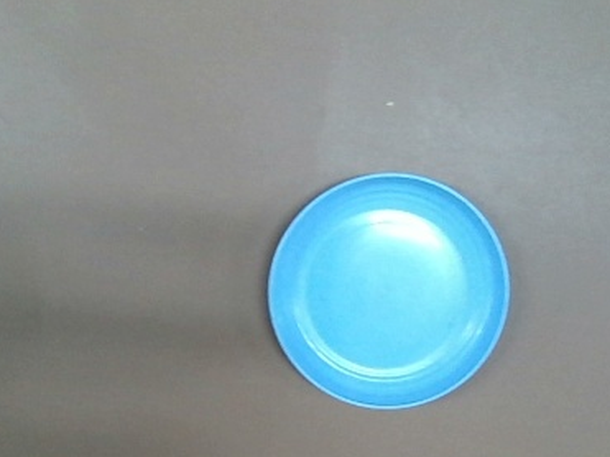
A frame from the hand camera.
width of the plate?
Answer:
~19.9 cm
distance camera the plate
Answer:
~53.6 cm
